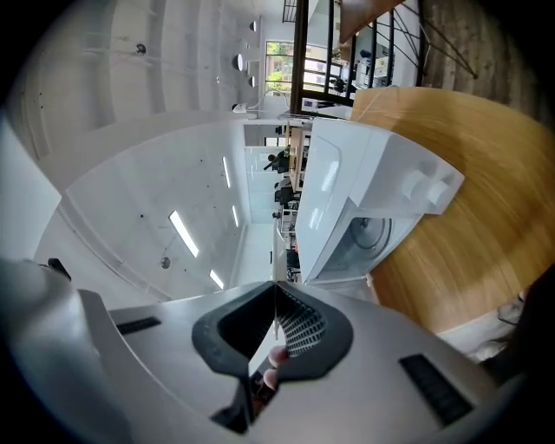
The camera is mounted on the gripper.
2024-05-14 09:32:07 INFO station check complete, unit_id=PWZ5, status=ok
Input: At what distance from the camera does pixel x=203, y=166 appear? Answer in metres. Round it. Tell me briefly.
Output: Pixel x=203, y=166 appears at a camera distance of 3.7 m.
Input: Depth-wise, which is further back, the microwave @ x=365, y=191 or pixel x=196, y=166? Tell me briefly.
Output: Depth comparison of the microwave @ x=365, y=191 and pixel x=196, y=166: the farther is pixel x=196, y=166.
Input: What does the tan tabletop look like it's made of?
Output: Wood
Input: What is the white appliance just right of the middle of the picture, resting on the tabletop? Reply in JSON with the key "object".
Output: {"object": "microwave"}
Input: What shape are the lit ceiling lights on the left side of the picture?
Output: They are long, thin, straight strips.
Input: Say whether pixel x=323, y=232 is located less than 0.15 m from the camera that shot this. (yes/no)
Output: No.
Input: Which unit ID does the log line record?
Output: PWZ5
